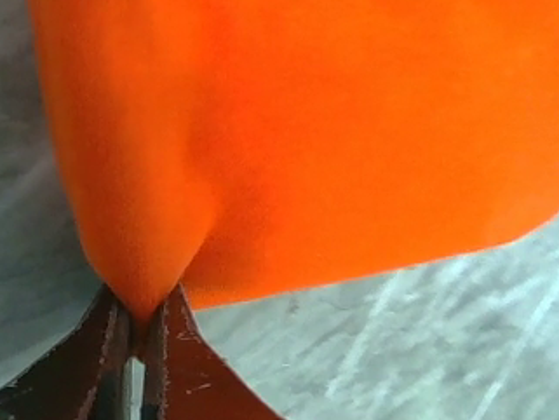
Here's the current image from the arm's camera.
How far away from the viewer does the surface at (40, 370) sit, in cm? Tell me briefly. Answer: The camera sees the surface at (40, 370) at a depth of 8.9 cm.
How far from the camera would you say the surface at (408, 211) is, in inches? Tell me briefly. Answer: The estimated depth of the surface at (408, 211) from the camera is 7.2 in.
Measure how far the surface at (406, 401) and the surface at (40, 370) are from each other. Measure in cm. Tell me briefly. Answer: Between the surface at (406, 401) and the surface at (40, 370), the distance is 19.5 cm.
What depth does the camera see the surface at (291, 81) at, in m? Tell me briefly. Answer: In this image, the depth of the surface at (291, 81) is roughly 0.148 m.
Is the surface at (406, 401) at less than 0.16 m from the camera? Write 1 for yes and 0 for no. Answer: 0
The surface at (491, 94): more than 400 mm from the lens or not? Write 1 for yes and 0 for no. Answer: 0
